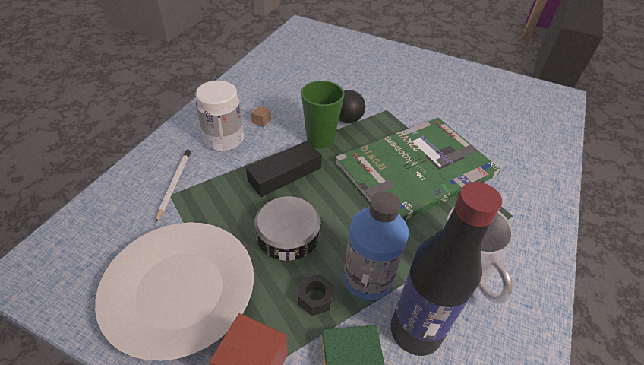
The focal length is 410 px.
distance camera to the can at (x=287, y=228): 52.1 centimeters
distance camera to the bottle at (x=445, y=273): 34.7 centimeters
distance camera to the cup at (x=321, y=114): 61.6 centimeters
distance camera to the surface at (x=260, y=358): 39.2 centimeters
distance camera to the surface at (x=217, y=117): 60.8 centimeters
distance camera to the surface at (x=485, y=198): 30.5 centimeters
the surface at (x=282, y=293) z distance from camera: 49.9 centimeters
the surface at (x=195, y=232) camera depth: 53.6 centimeters
